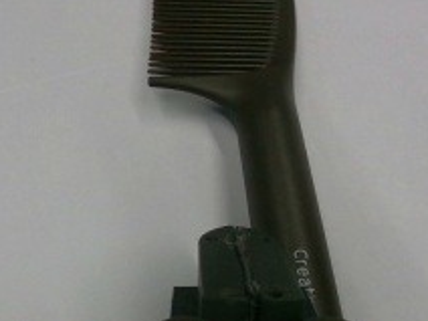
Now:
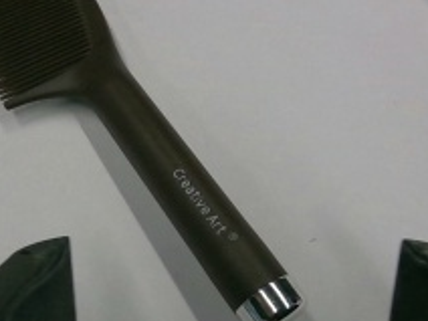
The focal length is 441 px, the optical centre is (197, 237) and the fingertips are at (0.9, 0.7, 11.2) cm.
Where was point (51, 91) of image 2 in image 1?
[204, 89]
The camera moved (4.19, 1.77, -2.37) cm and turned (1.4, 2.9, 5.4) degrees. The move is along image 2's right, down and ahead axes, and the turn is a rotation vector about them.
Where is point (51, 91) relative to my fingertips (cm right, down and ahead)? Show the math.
In image 1: (204, 89)
Lens distortion: small
Corrected for the turn = (204, 89) rotated by (-1.4, -2.9, -5.4) degrees = (168, 102)
Shift in x = 168 - 51 = 117 px
Pixels from centre = 168 - 197 = -29 px
Depth = (focal length * move right - pixels from centre * move ahead) / shift = (441 * 4.19 - (-29) * (-2.37)) / 117 = (1847.79 - 68.73) / 117 = 1779.06 / 117 = 15.2 cm
Right of the camera = (x - centre x) * depth / focal length = (51 - 197) * 15.2 / 441 = -5.0 cm
Down from the camera = (y - centre y) * depth / focal length = (91 - 237) * 15.2 / 441 = -5.0 cm
From the fingertips = (right, down, depth) - fingertips = (-5.0, -5.0, 15.2) - (0.9, 0.7, 11.2) = (-5.9, -5.7, 4.0) cm
Between the fingers? no
